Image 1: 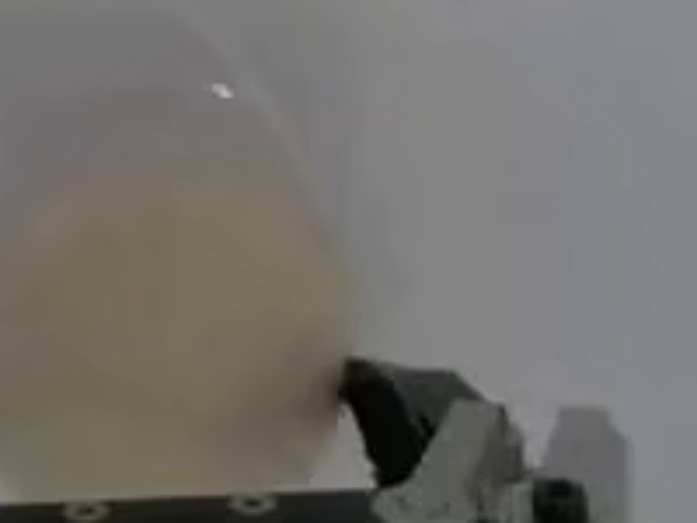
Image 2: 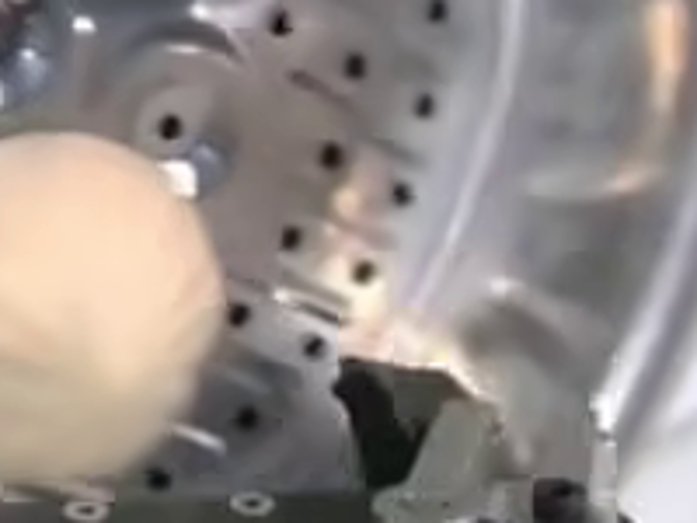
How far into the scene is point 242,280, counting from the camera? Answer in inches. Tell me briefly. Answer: The camera sees point 242,280 at a depth of 11.3 inches.
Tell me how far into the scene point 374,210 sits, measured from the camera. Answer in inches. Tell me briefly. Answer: The camera is separated from point 374,210 by 11.9 inches.
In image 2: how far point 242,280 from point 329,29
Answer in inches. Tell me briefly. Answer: From point 242,280 to point 329,29 it is 2.6 inches.
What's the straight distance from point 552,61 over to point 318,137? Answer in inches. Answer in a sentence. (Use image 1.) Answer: The direct distance between point 552,61 and point 318,137 works out to 3.2 inches.
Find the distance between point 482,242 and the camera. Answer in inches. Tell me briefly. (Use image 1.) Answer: The camera is separated from point 482,242 by 12.9 inches.
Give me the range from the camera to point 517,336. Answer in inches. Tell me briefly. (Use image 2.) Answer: Measured from the camera, point 517,336 is 11.5 inches away.
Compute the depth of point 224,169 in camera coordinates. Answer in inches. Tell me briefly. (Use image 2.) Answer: Point 224,169 lies at roughly 10.9 inches from the camera.
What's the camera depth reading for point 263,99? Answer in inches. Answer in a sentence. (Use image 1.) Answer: As far as I can tell, point 263,99 is 11.3 inches from the camera.
